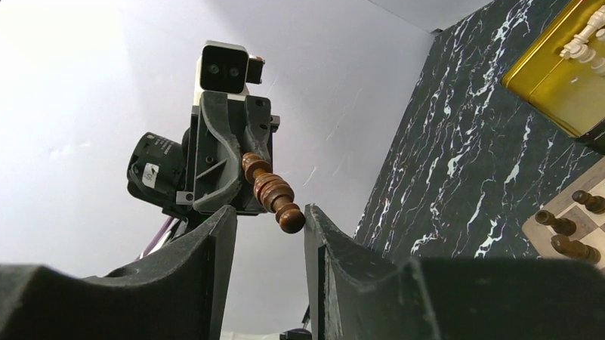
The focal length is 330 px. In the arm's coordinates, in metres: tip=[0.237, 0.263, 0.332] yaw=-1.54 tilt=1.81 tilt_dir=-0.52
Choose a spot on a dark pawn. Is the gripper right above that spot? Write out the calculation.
Dark pawn: pixel (563, 225)
Going straight down, the gripper lands at: (268, 212)
Error right in the picture ≈ 0.050 m
Error up in the picture ≈ 0.134 m (measured in the arm's xy plane; from this camera angle, the point appears below the landing spot)
Picture right, in the arm's axes = (cos(yaw), sin(yaw)) = (cos(-1.54), sin(-1.54)) = (0.031, -1.000)
Picture up, in the arm's axes = (-sin(yaw), cos(yaw)) = (1.000, 0.031)
Move = error right × picture right + error up × picture up = 0.050 × (0.031, -1.000) + 0.134 × (1.000, 0.031) = (0.136, -0.046) m
Goal = tip + move = (0.237, 0.263) + (0.136, -0.046) = (0.373, 0.217) m
Distance to move = √(0.136² + (-0.046)²) = 0.144 m
Lined up (within 0.02 m)? 0.144 ≥ 0.02, so no
